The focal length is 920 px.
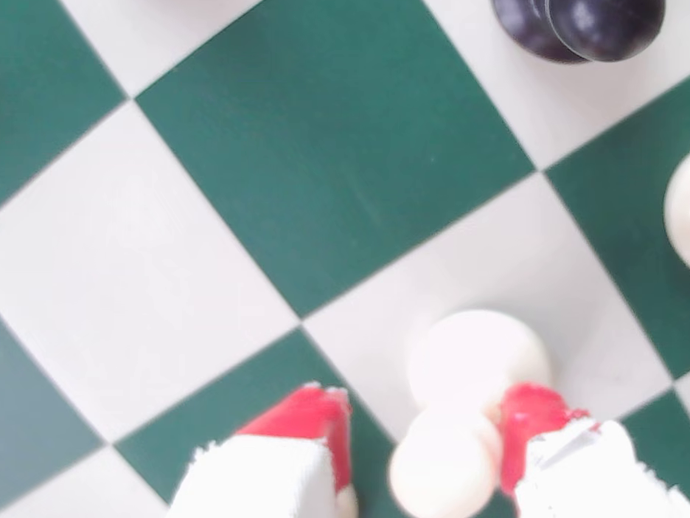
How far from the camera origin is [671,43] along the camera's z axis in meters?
0.10

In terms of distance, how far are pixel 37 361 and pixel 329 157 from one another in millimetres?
54

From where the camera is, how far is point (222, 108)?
4.36 inches

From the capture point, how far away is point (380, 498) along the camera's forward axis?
131mm

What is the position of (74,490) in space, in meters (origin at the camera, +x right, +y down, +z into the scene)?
(-0.044, 0.037, 0.135)

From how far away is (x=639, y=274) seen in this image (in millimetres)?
115

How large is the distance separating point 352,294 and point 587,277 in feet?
0.10

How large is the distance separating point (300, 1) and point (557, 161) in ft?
0.12

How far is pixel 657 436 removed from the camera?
124 millimetres

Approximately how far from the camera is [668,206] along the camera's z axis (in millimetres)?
109

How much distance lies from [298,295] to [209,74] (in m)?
0.03

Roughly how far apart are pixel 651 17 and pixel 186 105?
2.31 inches

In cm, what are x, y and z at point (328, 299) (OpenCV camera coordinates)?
(-0.2, 0.5, 11.9)

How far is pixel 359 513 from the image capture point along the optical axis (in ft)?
0.43

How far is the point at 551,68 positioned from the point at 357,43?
2.3cm

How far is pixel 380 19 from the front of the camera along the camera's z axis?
0.10 m

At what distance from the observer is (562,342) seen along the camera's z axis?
4.69 inches

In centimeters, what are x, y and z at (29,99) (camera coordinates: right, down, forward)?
(-4.2, -2.1, 11.2)
